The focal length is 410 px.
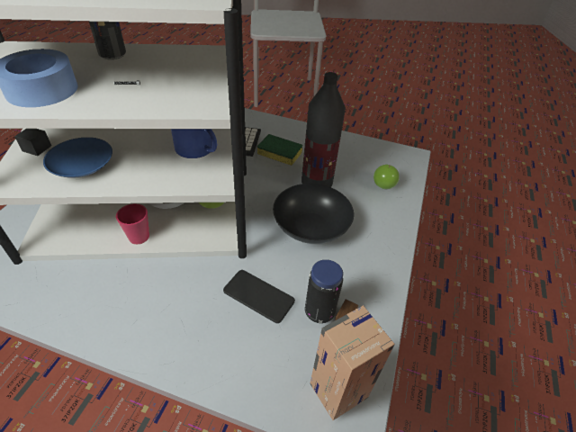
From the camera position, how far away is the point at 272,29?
2.375 m

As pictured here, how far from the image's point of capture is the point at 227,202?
3.354ft

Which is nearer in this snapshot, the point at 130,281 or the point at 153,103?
the point at 153,103

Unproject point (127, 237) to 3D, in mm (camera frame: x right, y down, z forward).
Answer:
(-357, 47, 901)

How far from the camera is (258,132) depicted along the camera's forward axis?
125.2 centimetres

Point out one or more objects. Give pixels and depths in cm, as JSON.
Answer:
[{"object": "jar", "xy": [323, 291], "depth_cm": 73.2}, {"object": "bowl", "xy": [313, 212], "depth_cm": 103.2}, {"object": "phone", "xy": [259, 296], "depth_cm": 84.5}]

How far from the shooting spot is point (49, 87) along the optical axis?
0.661 metres

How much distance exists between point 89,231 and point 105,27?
0.443 m

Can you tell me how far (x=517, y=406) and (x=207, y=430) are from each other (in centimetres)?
103.4

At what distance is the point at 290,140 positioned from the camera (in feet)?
3.951

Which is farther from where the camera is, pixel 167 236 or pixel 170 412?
pixel 170 412

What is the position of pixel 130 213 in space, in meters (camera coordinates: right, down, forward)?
(-0.352, -0.005, 0.908)

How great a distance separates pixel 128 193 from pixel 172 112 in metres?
0.202

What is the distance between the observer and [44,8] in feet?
1.750

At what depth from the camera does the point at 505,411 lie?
135.8 cm

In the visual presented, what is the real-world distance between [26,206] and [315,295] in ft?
2.500

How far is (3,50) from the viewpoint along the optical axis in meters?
0.805

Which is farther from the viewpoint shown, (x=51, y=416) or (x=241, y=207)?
(x=51, y=416)
